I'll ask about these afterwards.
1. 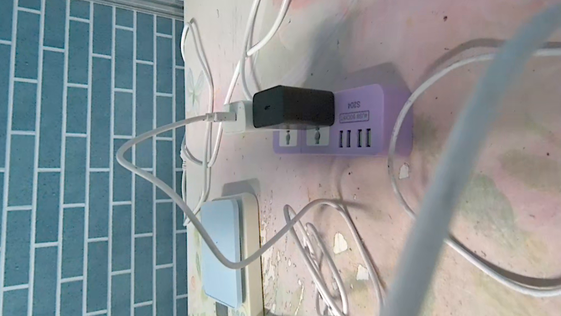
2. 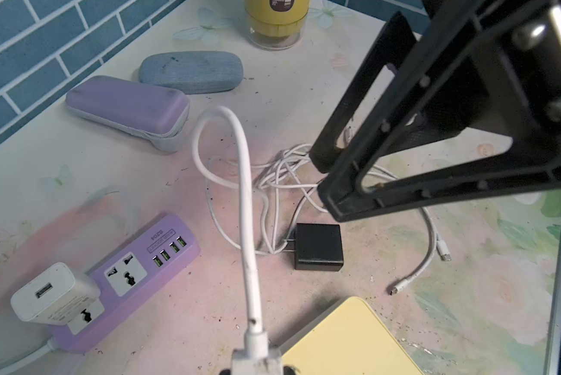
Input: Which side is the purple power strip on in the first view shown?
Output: Right.
